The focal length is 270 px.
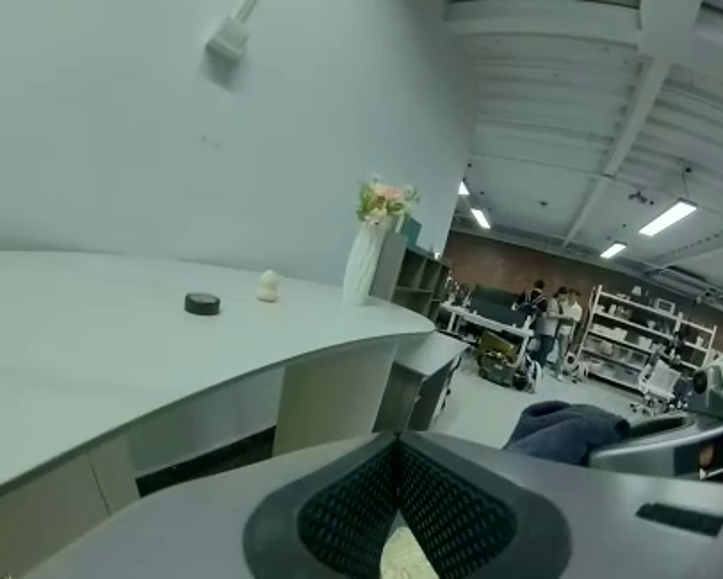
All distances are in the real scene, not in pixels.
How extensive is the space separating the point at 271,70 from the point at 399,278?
119.0cm

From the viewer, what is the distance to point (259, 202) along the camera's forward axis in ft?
2.60

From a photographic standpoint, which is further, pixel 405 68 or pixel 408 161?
pixel 408 161

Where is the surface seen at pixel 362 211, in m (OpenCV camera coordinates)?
(0.000, -0.190, 0.644)

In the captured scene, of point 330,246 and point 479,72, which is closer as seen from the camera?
point 330,246

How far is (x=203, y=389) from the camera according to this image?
0.20 meters

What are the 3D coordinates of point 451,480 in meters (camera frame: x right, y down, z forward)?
(0.025, 0.055, 0.064)

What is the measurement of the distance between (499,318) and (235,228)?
381.9cm

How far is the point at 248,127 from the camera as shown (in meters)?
0.68

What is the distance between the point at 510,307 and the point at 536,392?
1.33 metres

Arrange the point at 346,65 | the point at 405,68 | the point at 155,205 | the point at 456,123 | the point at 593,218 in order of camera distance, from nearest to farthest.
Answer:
the point at 155,205
the point at 346,65
the point at 405,68
the point at 456,123
the point at 593,218

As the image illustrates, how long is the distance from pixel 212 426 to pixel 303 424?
450 mm

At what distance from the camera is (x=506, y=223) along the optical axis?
511.7 centimetres

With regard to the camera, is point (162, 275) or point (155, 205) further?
point (155, 205)

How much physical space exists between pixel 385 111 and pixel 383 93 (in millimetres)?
80

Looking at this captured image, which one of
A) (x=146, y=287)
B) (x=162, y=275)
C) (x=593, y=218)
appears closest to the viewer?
(x=146, y=287)

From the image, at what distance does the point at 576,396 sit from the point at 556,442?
477.0 cm

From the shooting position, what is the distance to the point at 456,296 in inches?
167.75

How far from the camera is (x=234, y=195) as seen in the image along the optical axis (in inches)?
28.40

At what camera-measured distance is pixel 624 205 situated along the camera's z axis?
2.70 metres

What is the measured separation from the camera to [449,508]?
0.06 metres

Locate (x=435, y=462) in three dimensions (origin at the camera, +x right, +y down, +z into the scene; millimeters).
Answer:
(22, 55, 73)

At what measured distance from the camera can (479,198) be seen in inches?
188.23
